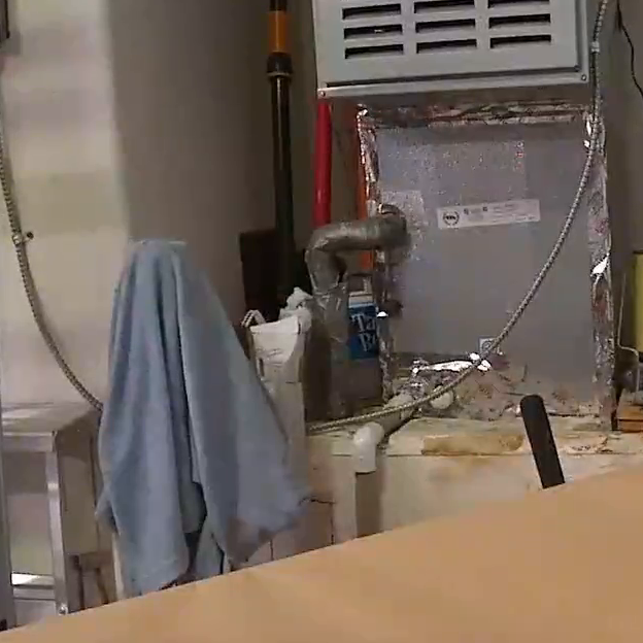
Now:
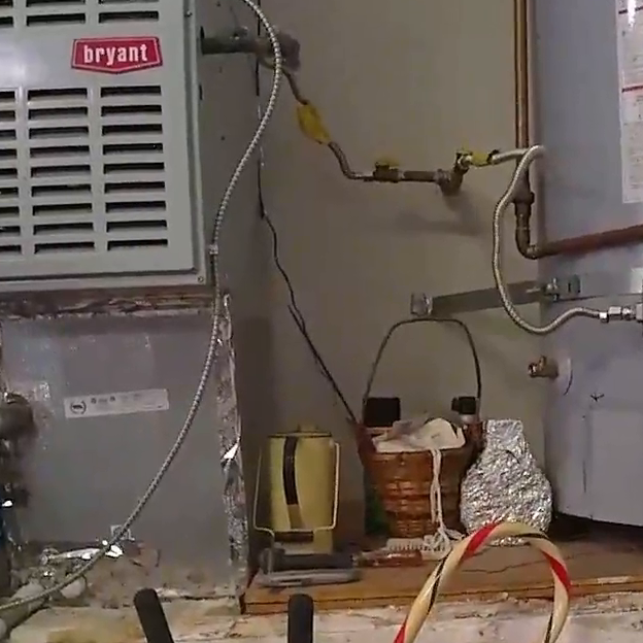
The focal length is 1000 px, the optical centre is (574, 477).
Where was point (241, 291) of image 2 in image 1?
[609, 99]
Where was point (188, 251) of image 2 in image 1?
[571, 48]
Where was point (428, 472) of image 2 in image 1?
out of view
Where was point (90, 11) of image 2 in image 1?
out of view
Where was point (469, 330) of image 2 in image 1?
out of view
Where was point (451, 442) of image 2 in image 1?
out of view
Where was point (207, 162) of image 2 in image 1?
out of view
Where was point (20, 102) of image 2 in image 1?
out of view
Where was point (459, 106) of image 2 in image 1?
out of view
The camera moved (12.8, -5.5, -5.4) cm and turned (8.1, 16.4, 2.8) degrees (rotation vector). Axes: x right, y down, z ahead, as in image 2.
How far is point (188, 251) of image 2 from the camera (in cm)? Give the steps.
Match in image 1: (571, 48)
Lens distortion: too large to triangulate
Depth by eye ≈ 131.5 cm
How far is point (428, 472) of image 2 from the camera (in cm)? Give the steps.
Match in image 1: out of view, so can't triangulate
Depth by eye ≈ 170.0 cm
